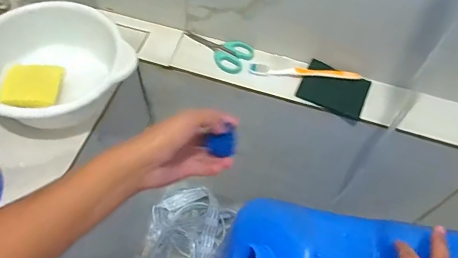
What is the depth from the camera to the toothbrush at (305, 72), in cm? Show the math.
Edges: (248, 69), (358, 74)
Physical size parallel to the image plane ≈ 17.5 cm
Size in pixels = √((358 − 248)² + (74 − 69)²) = 110 px
Focal length ≈ 400 px
Depth = focal length × physical size / size in pixels = 400 × 17.5 / 110 = 63.6 cm
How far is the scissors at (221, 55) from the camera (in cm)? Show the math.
Edges: (184, 34), (252, 48)
Physical size parallel to the image plane ≈ 11.5 cm
Size in pixels = √((252 − 184)² + (48 − 34)²) = 69 px
Depth = focal length × physical size / size in pixels = 400 × 11.5 / 69 = 66.7 cm
